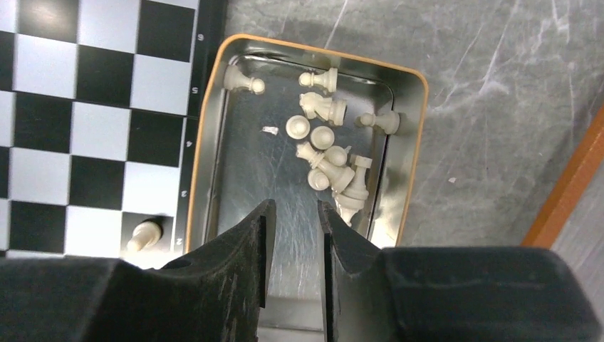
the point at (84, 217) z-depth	0.190 m
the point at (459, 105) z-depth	0.228 m
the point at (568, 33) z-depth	0.231 m
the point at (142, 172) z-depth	0.191 m
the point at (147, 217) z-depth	0.195 m
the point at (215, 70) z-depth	0.157 m
